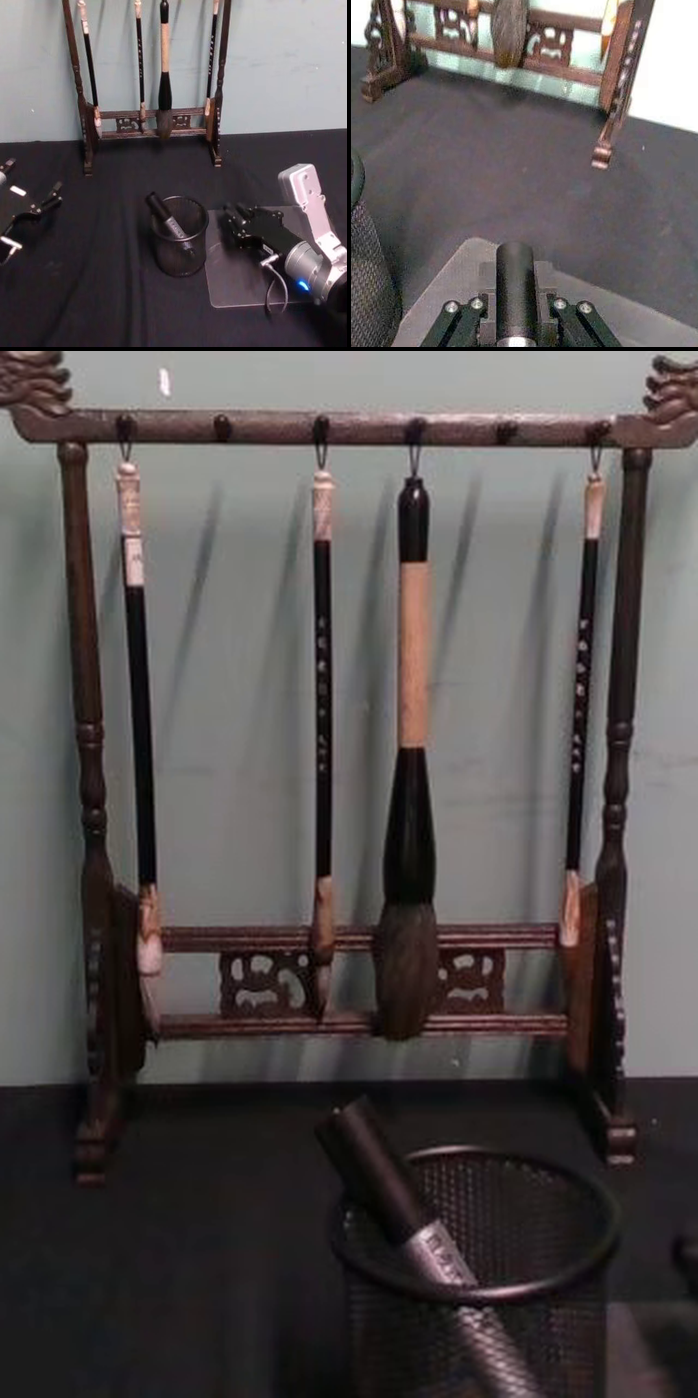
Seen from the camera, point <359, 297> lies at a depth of 158mm.
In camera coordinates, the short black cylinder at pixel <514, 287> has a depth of 147mm.
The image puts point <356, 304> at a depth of 156mm.
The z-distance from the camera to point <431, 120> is 357mm.
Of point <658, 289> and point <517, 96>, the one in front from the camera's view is point <658, 289>.
